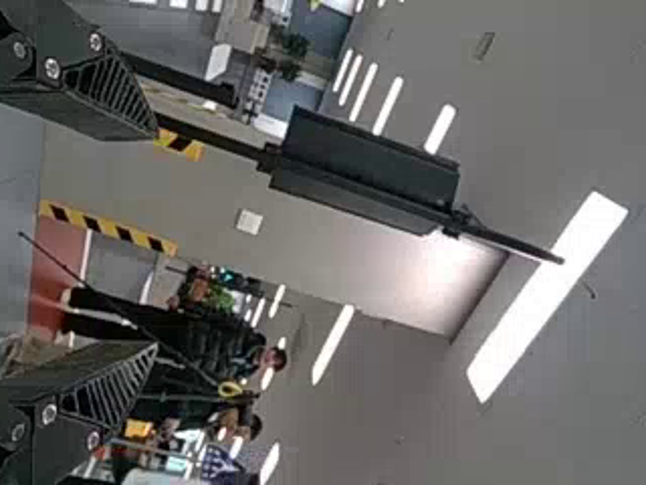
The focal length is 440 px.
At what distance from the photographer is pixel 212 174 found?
2.378 meters

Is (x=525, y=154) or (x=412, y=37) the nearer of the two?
(x=525, y=154)

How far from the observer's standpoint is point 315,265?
2.650 metres

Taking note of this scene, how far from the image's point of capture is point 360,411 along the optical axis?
13.203ft

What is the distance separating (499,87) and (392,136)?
249.5 cm

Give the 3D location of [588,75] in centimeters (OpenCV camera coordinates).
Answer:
(151.7, -95.6, 253.2)

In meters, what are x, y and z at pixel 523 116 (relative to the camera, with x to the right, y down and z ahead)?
(1.381, -0.872, 3.045)

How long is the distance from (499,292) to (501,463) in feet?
3.103

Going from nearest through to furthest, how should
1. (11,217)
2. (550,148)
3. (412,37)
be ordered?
(11,217) < (550,148) < (412,37)

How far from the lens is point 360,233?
257.5 centimetres

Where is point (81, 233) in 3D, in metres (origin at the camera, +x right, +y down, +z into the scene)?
(-1.867, -0.070, 3.295)

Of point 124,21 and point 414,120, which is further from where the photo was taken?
point 414,120

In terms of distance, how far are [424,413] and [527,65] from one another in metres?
2.588

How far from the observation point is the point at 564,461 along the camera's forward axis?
6.197 feet

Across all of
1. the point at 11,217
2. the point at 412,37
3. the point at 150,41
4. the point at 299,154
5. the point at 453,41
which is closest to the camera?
the point at 299,154

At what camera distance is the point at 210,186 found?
7.885ft

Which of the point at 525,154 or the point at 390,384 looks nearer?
the point at 525,154

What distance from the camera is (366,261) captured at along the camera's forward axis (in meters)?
2.654

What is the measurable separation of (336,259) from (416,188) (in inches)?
39.39

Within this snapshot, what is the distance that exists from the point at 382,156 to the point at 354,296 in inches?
49.03

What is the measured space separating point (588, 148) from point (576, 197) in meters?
0.273

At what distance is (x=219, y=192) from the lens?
242.1cm

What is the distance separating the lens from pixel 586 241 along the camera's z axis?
2.151 meters
